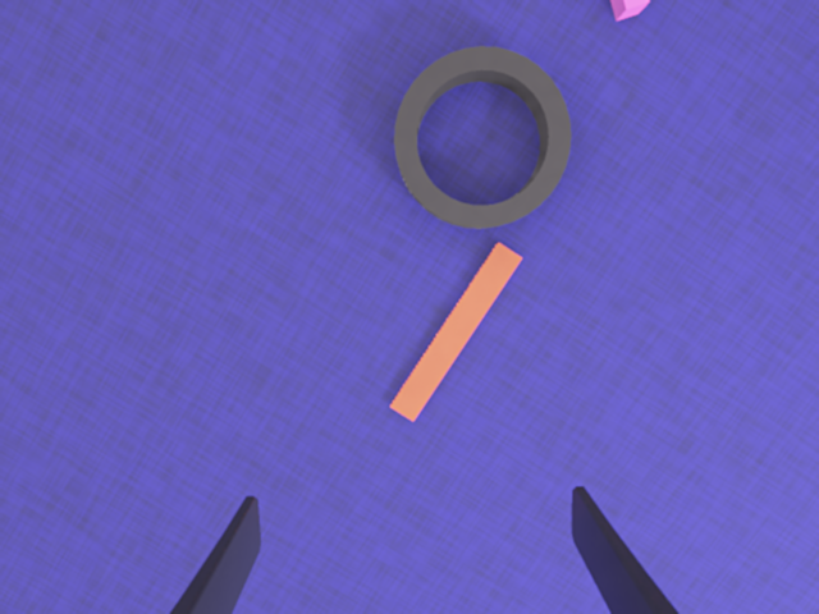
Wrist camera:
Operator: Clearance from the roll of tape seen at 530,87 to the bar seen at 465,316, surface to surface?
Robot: 0.01 m
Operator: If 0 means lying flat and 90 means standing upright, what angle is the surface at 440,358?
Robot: 0°
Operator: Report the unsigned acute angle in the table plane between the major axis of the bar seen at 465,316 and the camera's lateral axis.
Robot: 57°
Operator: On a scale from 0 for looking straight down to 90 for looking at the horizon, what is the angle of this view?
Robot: 7°
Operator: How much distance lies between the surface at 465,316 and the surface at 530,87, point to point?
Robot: 0.14 m
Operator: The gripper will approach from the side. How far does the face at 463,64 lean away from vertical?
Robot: 89°
